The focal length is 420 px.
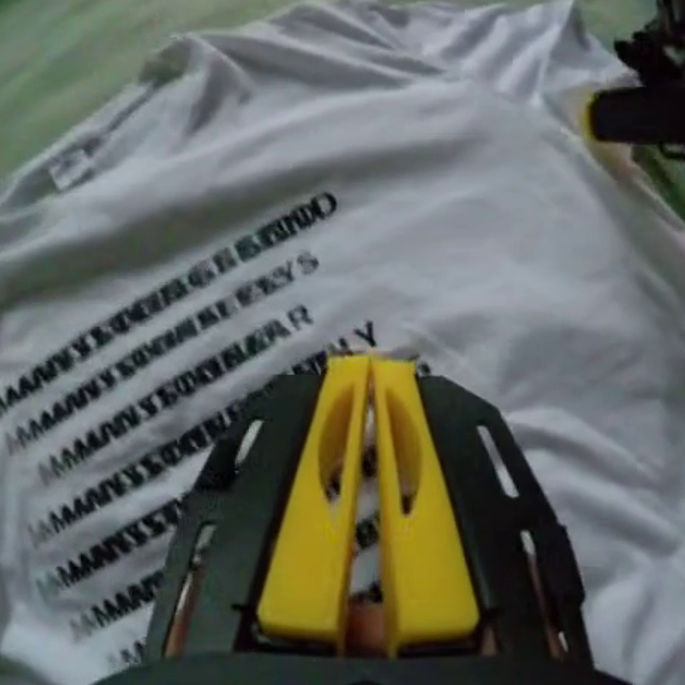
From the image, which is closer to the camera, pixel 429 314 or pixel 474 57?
pixel 429 314

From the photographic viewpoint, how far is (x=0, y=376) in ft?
0.836

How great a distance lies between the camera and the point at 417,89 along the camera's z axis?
12.14 inches

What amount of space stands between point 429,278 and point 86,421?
237 millimetres

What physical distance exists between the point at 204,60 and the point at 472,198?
272mm

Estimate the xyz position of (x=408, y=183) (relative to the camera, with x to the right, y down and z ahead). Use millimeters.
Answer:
(44, -110, 279)

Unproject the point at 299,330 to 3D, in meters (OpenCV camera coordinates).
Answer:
(-0.026, -0.007, 0.254)

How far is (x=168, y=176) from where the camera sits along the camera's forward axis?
296 mm

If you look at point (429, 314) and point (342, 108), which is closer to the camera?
point (429, 314)

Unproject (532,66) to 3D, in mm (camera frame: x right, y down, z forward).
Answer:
(166, -257, 317)

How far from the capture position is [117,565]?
21.6 cm

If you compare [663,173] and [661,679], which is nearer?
[661,679]

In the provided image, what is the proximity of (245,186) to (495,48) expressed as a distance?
0.279 m

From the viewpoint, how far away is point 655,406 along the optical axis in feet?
0.696

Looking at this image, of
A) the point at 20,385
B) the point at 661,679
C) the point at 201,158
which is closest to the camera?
the point at 661,679

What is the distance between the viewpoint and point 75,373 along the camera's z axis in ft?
0.834

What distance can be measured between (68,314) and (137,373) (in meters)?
0.079

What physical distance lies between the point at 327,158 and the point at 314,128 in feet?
0.109

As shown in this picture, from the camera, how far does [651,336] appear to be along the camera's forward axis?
22.5 cm

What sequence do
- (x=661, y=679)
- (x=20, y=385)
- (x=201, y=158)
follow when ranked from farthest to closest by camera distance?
1. (x=201, y=158)
2. (x=20, y=385)
3. (x=661, y=679)

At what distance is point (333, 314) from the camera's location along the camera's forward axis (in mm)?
256

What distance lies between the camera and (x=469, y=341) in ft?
0.786

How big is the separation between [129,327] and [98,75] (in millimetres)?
347
